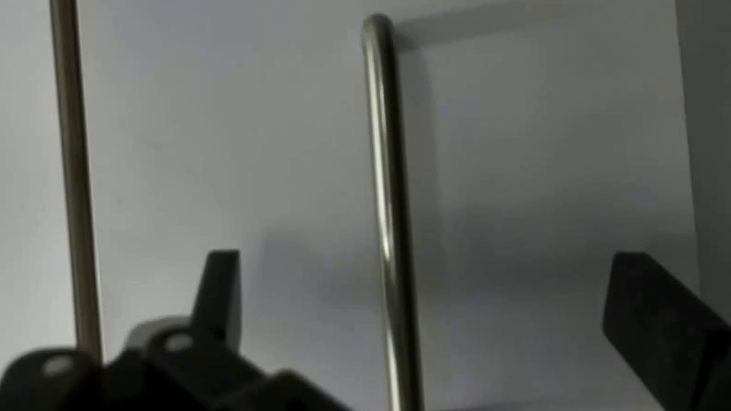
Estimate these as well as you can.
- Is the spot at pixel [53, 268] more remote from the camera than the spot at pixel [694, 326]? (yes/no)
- Yes
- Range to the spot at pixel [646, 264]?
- Approx. 15.2 cm
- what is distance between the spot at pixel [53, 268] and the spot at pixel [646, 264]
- Approx. 15.6 cm
